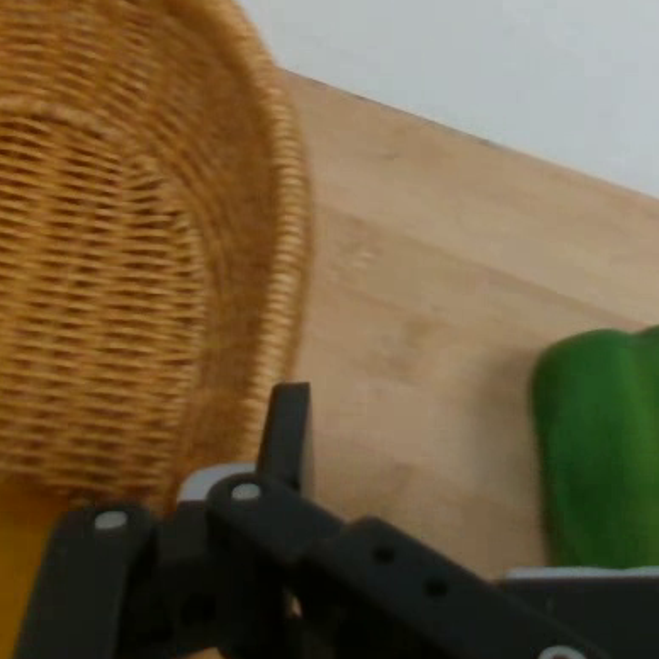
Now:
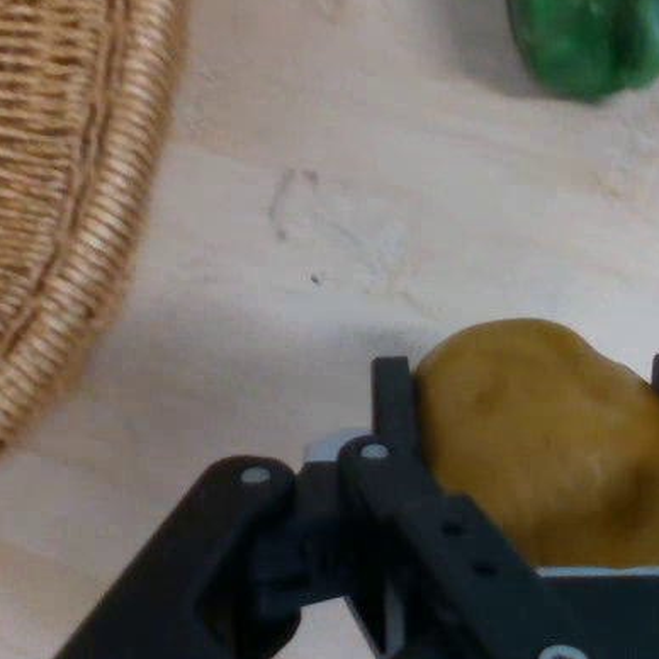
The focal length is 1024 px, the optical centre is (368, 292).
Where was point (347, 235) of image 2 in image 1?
out of view
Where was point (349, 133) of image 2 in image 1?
out of view
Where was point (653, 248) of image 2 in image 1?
out of view
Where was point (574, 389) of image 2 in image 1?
out of view
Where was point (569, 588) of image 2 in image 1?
on the gripper
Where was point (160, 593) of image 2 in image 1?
on the gripper
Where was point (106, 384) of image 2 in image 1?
out of view
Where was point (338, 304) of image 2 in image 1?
out of view
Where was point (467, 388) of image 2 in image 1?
out of view
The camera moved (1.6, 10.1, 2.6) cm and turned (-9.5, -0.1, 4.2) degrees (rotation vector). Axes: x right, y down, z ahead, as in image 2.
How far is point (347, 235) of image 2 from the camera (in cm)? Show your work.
Same point in image 1: out of view, so can't triangulate
Estimated depth ≈ 27.9 cm
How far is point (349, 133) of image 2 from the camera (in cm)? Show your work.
Same point in image 1: out of view, so can't triangulate
Estimated depth ≈ 28.5 cm
